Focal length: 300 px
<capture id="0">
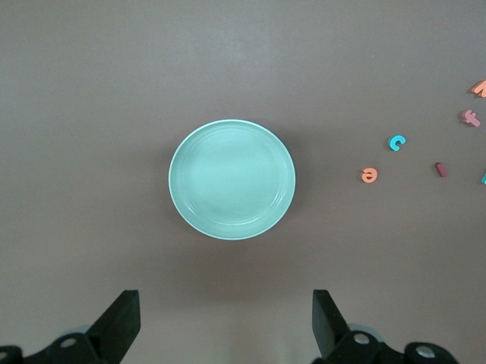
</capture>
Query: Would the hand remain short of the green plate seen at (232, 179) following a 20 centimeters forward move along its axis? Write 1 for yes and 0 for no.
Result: 1
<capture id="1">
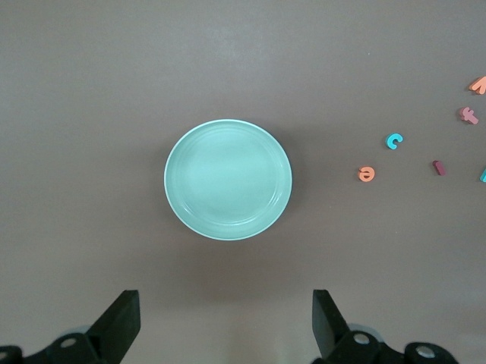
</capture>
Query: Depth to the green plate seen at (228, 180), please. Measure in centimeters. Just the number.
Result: 47.8
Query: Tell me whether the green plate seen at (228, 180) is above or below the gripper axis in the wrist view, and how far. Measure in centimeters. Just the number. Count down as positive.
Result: -4.3
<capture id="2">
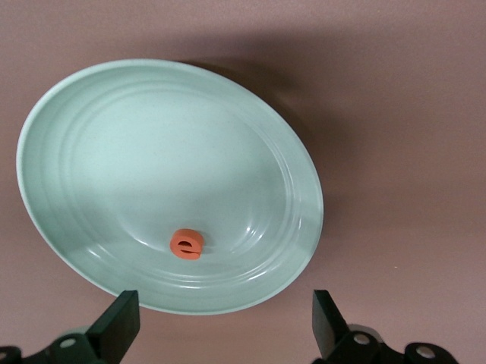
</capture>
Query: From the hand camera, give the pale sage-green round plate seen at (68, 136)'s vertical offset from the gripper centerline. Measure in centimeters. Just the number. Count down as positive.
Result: -9.1
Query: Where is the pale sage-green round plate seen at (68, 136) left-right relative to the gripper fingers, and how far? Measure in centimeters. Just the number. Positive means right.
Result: -10.3
